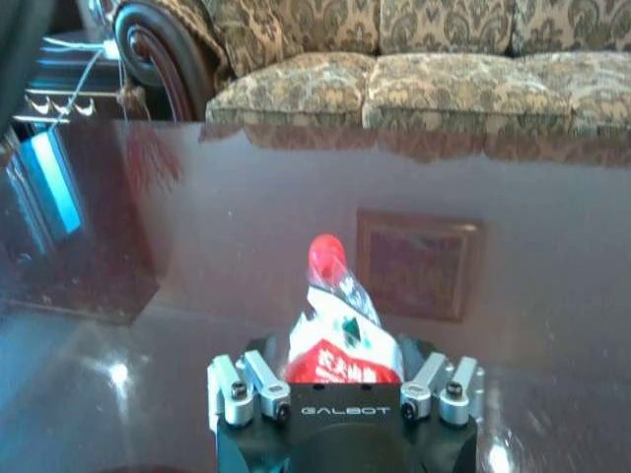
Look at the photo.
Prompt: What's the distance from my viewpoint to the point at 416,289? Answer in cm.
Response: approx. 34 centimetres

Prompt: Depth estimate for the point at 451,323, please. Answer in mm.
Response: approx. 303 millimetres

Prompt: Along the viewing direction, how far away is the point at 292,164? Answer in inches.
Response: approx. 22 inches

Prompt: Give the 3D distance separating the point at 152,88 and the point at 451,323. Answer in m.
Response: approx. 1.26 metres

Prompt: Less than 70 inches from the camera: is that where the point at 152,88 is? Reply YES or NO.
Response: YES

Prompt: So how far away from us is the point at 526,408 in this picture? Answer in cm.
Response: approx. 24 centimetres

